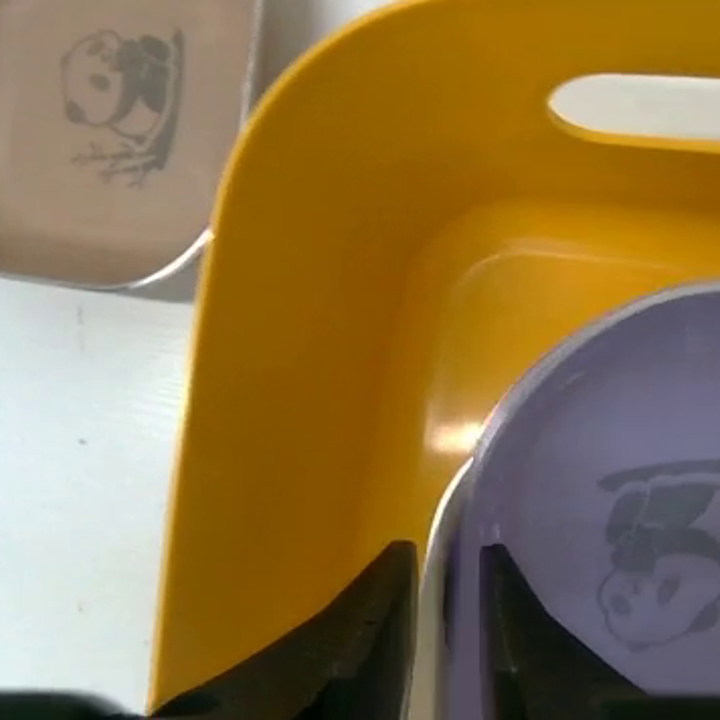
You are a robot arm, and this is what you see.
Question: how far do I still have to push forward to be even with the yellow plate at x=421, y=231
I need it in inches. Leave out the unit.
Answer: 5.4

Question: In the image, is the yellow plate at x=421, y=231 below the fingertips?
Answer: no

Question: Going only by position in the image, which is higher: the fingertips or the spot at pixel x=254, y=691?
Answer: the fingertips

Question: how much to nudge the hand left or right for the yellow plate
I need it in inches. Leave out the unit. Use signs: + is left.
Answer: 0.5

